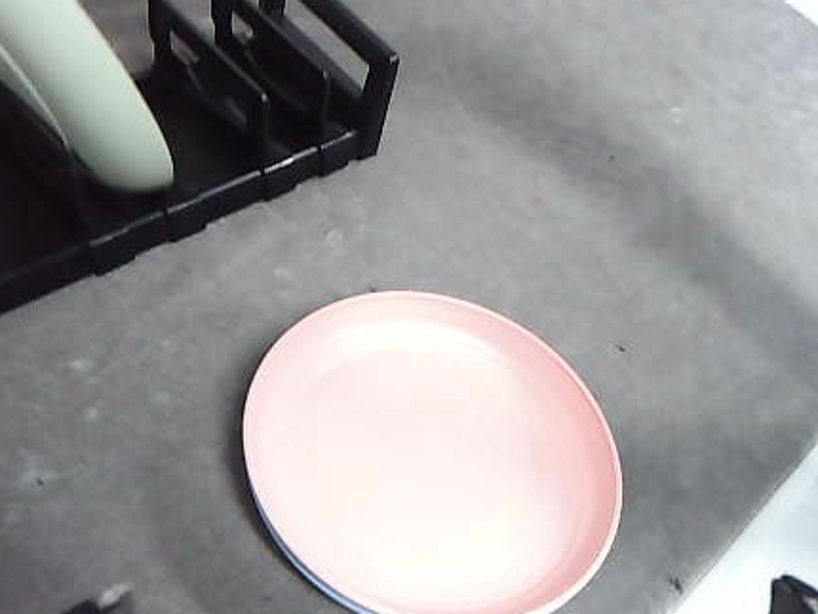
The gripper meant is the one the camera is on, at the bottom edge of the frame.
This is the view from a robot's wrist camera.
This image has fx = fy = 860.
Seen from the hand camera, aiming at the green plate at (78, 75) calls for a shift up.
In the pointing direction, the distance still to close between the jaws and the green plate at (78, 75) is 27.1 centimetres.
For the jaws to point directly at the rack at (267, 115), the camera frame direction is up.
